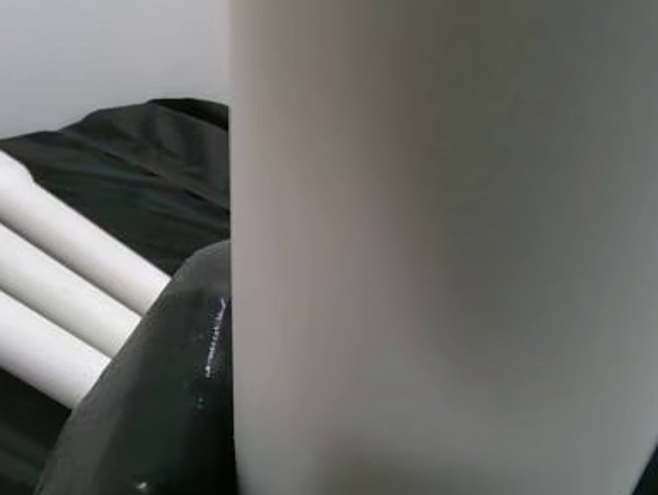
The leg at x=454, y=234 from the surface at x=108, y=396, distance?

1.3 inches or so.

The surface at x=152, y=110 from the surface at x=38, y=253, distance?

12.4 inches or so.

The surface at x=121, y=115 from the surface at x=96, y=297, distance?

13.2 inches or so.

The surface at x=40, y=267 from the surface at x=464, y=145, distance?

16.3 inches or so.

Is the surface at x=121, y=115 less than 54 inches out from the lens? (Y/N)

Y.

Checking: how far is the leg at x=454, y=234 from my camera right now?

The depth is 2.1 inches.

